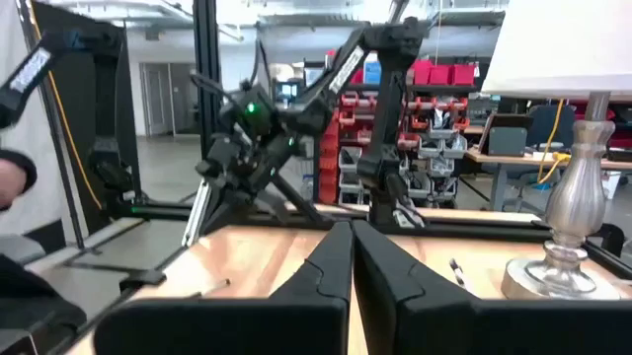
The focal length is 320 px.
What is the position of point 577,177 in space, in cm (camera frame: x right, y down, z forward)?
(32.2, -0.2, 39.1)

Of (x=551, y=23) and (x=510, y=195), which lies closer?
(x=551, y=23)

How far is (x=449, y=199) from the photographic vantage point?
7.049 feet

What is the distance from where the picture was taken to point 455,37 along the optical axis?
4177 millimetres

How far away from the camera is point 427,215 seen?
0.736 m

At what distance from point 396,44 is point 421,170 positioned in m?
1.698

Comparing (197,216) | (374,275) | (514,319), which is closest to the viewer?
(514,319)

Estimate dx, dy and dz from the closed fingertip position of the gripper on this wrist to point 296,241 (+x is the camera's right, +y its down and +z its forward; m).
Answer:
(-0.050, 0.103, 0.511)

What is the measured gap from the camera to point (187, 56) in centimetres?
477.9

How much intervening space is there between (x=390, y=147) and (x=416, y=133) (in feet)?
5.199

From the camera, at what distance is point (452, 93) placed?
2060 mm

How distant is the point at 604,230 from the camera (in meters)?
0.599

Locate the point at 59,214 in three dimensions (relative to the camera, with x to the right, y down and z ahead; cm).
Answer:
(-182.4, 25.3, 223.6)

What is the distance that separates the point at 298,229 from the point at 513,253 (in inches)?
16.05

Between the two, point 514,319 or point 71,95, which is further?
point 71,95

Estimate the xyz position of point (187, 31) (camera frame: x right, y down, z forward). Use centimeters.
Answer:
(-192.2, -218.9, 468.3)

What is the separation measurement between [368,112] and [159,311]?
230.3 centimetres

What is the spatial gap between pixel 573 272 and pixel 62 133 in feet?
9.190

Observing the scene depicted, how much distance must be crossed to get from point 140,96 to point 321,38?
290.6 centimetres

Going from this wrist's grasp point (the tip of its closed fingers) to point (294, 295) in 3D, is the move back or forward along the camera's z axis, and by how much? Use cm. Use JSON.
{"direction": "back", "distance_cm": 5.1}

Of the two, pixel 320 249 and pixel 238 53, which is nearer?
pixel 320 249

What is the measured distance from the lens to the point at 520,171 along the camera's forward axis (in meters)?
2.419

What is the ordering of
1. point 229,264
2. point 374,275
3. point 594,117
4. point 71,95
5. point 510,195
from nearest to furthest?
point 374,275 → point 594,117 → point 229,264 → point 71,95 → point 510,195

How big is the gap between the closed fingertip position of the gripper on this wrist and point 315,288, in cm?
4.9

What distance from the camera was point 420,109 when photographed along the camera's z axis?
207.6cm

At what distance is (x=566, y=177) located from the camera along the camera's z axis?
0.403 metres

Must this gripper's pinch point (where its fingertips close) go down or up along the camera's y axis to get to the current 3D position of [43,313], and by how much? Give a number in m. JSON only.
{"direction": "down", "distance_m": 0.130}
